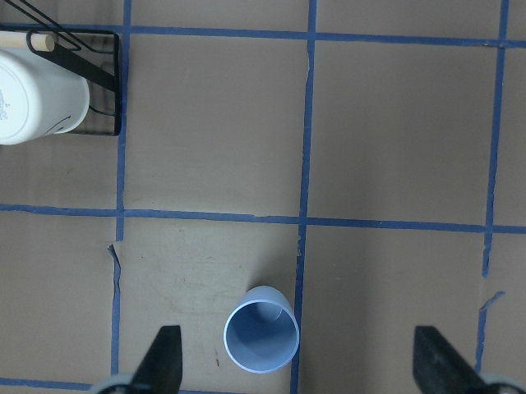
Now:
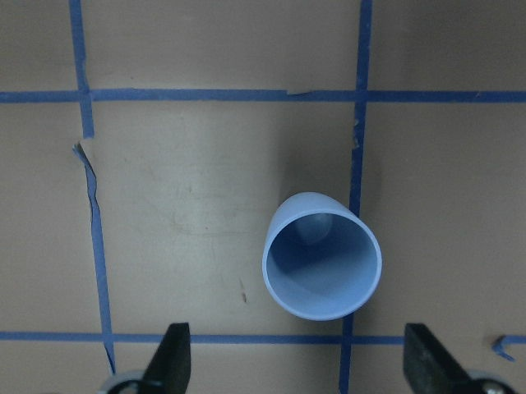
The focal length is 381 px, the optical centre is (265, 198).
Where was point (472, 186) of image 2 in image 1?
[382, 286]
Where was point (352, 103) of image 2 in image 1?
[297, 225]
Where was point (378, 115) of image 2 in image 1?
[314, 234]
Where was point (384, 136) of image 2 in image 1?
[318, 248]
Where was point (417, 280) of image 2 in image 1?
[347, 354]
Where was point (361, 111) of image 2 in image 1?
[302, 230]
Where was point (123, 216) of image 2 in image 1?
[136, 296]
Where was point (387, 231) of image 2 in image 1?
[323, 316]
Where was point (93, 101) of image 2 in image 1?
[125, 217]
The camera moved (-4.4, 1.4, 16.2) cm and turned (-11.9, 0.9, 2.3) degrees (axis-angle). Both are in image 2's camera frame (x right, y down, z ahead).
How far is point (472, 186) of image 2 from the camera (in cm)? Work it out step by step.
Match in image 1: (382, 286)
Lens distortion: small
Corrected for the turn = (382, 286) rotated by (11.9, -0.9, -2.3) degrees = (374, 201)
Shift in x = 374 - 472 = -98 px
Pixels from centre = 374 - 265 = 109 px
Depth = (focal length × move right - pixels from centre × move ahead) / shift = (381 × (-4.4) - 109 × 16.2) / (-98) = (-1676.4 - 1765.8) / (-98) = -3442.2 / (-98) = 35.1 cm
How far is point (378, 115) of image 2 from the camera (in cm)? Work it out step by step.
Match in image 1: (314, 234)
Lens distortion: small
Corrected for the turn = (314, 234) rotated by (11.9, -0.9, -2.3) degrees = (308, 153)
Shift in x = 308 - 378 = -70 px
Pixels from centre = 308 - 265 = 43 px
Depth = (focal length × move right - pixels from centre × move ahead) / shift = (381 × (-4.4) - 43 × 16.2) / (-70) = (-1676.4 - 696.6) / (-70) = -2373 / (-70) = 33.9 cm
